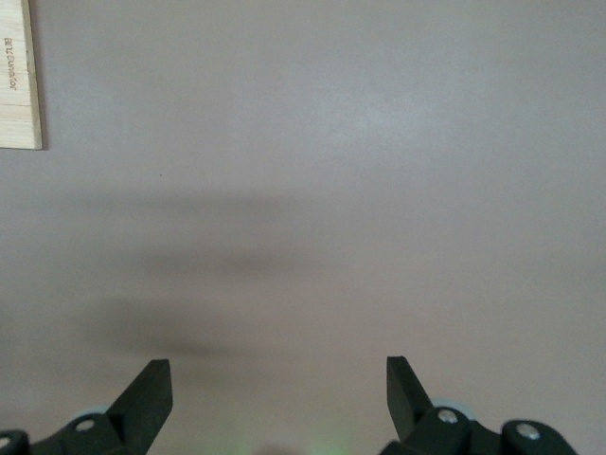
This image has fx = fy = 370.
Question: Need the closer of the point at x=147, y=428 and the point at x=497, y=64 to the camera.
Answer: the point at x=147, y=428

